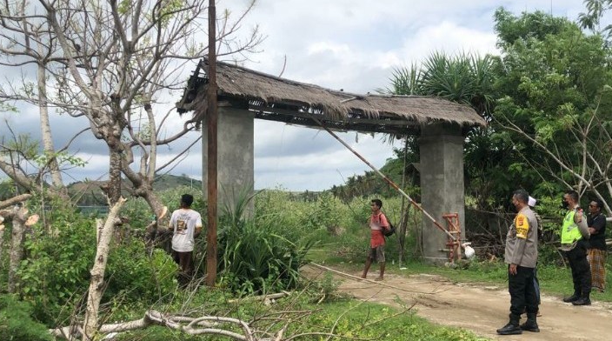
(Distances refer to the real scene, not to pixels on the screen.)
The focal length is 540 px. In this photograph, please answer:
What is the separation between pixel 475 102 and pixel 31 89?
30.5 ft

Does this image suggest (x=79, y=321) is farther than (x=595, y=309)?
No

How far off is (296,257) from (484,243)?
5.97 m

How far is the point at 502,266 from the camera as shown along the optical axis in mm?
10381

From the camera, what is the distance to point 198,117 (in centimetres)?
886

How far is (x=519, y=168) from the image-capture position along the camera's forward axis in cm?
1101

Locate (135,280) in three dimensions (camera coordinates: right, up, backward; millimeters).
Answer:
(-2091, -1347, -6670)

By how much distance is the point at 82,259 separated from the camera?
6145mm

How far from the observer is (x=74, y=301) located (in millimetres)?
5961

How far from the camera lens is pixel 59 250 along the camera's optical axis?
242 inches

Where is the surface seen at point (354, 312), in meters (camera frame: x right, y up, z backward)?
(0.59, -1.73, -6.53)

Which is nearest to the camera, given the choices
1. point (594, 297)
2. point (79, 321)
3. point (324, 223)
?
point (79, 321)

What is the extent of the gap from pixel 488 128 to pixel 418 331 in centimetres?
754

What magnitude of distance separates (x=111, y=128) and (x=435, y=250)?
7.10m

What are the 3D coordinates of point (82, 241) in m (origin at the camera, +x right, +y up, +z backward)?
(-2.60, -0.82, -6.33)

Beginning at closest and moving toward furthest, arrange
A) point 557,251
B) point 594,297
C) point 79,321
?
point 79,321 → point 594,297 → point 557,251

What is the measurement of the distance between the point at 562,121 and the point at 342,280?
17.4 feet

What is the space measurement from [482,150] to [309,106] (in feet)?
16.3

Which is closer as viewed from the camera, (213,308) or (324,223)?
(213,308)

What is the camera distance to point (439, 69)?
1283cm

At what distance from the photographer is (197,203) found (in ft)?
27.5

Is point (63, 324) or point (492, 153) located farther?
point (492, 153)

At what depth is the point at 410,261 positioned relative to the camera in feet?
39.8
